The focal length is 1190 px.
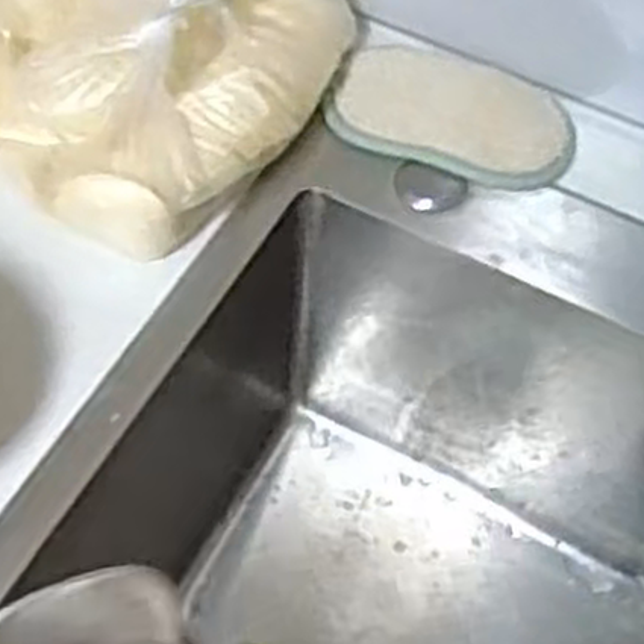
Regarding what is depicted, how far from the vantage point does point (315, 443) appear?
0.77 m

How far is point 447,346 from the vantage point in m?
0.69

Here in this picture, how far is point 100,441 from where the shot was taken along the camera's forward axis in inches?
20.86

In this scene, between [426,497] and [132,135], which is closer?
[132,135]

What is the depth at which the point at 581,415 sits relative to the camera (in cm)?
67.1

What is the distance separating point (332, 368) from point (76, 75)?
257 millimetres

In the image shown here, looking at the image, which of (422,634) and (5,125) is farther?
(422,634)

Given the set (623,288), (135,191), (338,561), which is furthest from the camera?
(338,561)

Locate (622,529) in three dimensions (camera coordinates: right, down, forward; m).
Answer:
(0.174, 0.120, 0.719)

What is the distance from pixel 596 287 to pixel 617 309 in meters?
0.01

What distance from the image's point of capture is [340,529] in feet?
2.46

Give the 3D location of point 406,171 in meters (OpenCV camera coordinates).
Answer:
(0.045, -0.080, 0.633)

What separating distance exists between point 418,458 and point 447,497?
29 mm

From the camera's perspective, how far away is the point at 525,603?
0.73m

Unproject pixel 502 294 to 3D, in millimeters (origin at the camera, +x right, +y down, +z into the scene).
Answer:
(93, -15, 626)

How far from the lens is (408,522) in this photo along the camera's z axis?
747 millimetres

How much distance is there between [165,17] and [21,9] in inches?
3.42

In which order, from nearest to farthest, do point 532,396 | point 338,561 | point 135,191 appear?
point 135,191
point 532,396
point 338,561

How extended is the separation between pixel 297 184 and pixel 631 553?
30.3 cm

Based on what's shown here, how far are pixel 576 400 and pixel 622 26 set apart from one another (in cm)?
21.3

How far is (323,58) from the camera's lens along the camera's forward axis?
0.63 m

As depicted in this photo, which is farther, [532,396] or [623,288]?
[532,396]

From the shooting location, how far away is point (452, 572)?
733 millimetres
